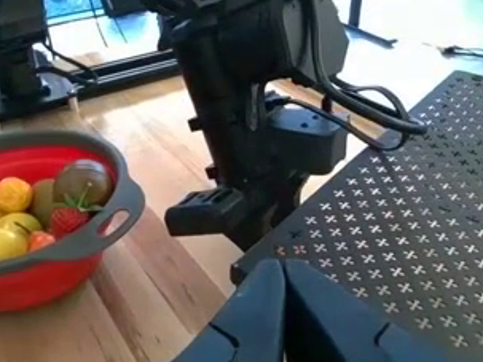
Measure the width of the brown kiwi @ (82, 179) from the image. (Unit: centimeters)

About 4.7 centimeters, judging by the image.

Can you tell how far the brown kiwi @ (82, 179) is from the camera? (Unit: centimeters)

The camera is 42.6 centimeters from the brown kiwi @ (82, 179).

